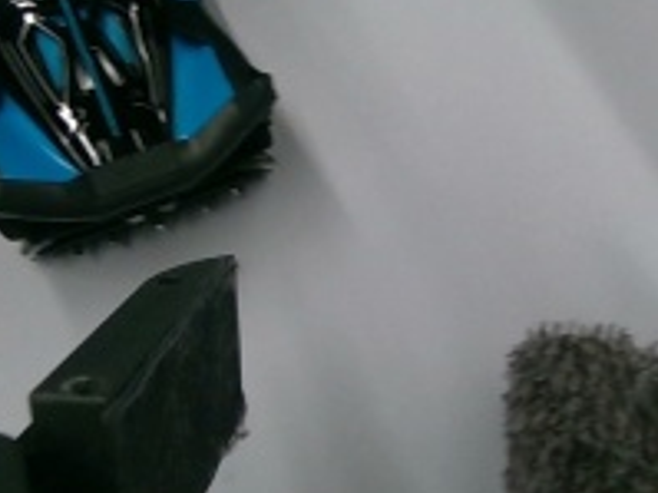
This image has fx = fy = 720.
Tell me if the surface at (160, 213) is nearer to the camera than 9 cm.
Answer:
Nope
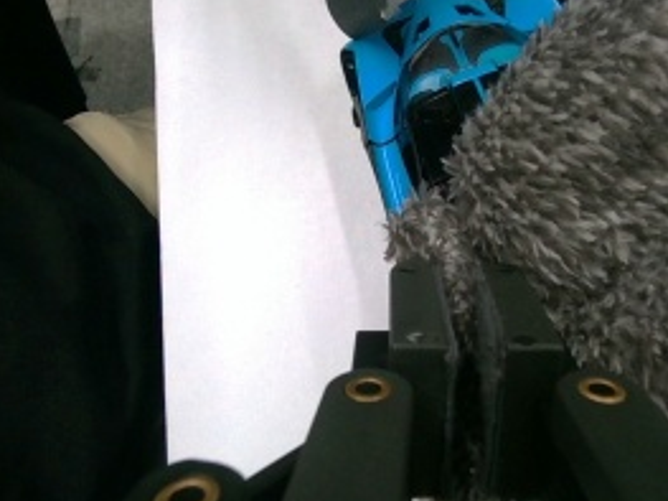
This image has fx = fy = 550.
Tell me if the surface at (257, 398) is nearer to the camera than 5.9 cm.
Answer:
Nope
